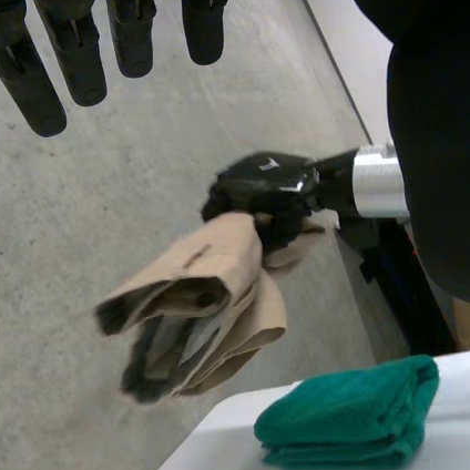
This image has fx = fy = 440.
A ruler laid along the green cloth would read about 0.229 metres.
